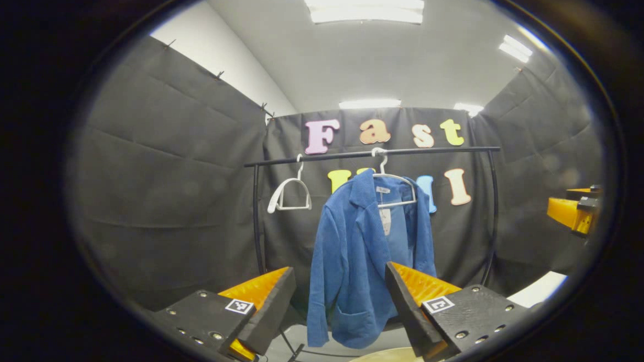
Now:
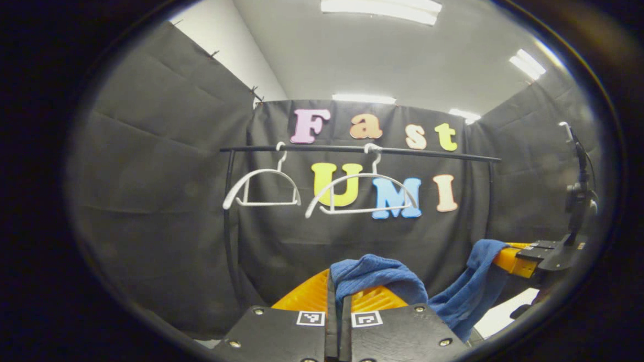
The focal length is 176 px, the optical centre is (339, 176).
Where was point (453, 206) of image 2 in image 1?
[467, 198]
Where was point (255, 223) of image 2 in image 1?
[279, 231]
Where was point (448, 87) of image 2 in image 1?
[448, 83]
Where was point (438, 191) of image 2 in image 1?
[450, 185]
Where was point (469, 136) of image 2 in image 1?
[474, 128]
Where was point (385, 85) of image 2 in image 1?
[387, 89]
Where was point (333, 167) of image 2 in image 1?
[348, 173]
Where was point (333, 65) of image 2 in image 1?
[335, 75]
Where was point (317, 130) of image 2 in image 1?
[329, 139]
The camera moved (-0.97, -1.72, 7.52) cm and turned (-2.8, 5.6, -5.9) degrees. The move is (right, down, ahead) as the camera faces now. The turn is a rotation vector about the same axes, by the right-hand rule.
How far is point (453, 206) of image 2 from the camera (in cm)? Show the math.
In image 1: (467, 198)
Lens distortion: too large to triangulate
Estimated depth: about 98.2 cm
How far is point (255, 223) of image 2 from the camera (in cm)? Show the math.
In image 1: (279, 231)
Lens distortion: too large to triangulate
Estimated depth: about 99.6 cm
